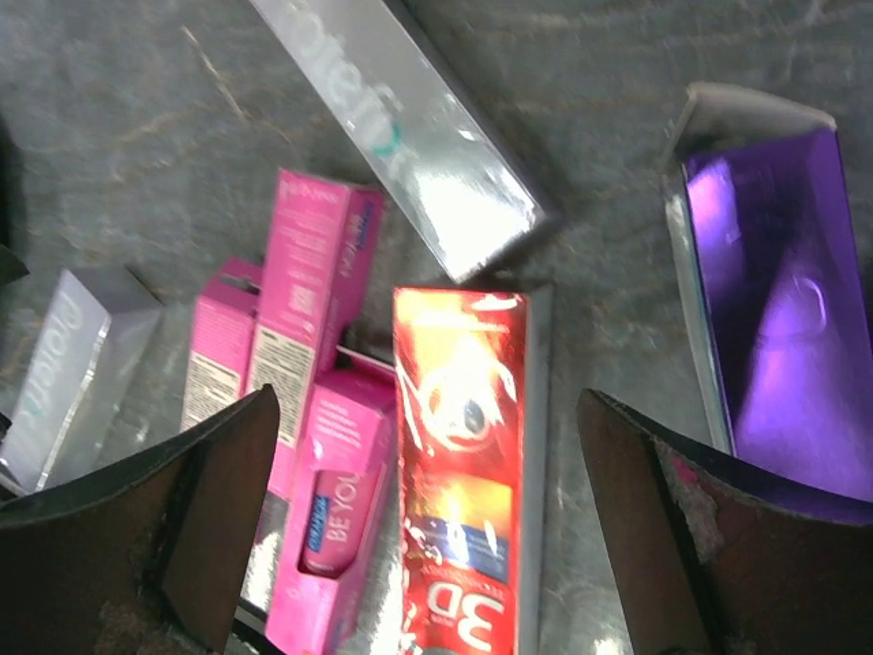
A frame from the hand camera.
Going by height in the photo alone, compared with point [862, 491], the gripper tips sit higher.
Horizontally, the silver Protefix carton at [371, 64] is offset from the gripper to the left.
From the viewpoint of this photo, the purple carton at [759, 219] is 15 cm away.
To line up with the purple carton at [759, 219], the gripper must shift right.
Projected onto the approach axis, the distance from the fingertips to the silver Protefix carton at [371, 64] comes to 13 cm.
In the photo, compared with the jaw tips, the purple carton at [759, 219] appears higher.
